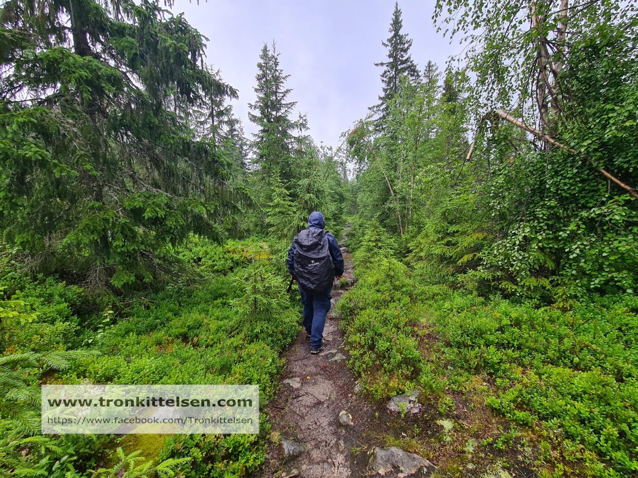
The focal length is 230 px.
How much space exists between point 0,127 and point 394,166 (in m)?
13.6

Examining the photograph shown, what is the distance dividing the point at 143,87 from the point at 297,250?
20.5 ft

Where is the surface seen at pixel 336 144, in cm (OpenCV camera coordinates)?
(79, -433, 1039)

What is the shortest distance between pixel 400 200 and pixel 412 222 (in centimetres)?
161

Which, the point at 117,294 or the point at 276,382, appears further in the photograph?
the point at 117,294

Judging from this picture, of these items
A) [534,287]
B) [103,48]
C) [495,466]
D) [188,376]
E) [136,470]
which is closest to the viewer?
[136,470]

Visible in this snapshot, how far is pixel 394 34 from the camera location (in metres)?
19.8

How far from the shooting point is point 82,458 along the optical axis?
218 centimetres

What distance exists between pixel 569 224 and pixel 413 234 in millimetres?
6544

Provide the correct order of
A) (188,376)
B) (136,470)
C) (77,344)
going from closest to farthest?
(136,470) → (188,376) → (77,344)

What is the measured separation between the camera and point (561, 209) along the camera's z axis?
4.69 metres

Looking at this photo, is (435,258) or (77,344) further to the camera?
(435,258)

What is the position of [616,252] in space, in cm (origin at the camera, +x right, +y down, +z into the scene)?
(529, 23, 403)

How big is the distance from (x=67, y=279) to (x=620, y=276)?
12205mm

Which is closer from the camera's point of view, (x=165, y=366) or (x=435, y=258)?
(x=165, y=366)

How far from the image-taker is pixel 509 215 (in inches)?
229

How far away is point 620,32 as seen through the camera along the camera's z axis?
13.3 feet

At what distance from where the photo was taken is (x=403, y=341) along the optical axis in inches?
177

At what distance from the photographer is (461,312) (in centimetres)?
533

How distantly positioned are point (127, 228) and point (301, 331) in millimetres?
4627

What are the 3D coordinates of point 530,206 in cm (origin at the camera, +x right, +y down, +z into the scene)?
(488, -74, 523)

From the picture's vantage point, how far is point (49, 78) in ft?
14.9

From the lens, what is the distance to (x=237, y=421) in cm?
304
